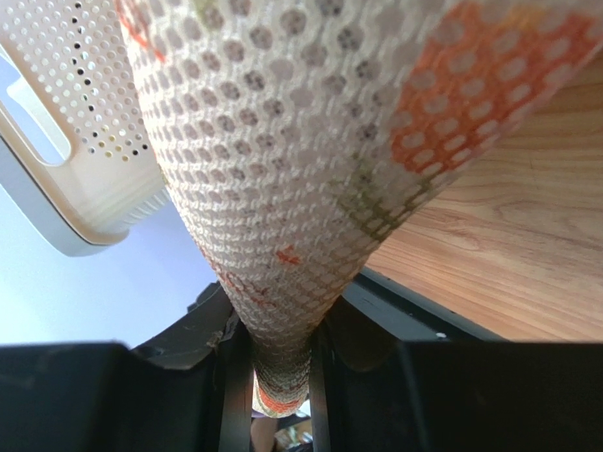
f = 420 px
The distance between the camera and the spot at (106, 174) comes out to 37.0 centimeters.
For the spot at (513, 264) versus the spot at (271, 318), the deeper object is the spot at (513, 264).
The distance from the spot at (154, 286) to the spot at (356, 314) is 76.9 centimeters.
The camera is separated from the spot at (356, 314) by 9.5 centimeters.
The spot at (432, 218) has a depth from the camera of 18.2 centimeters.
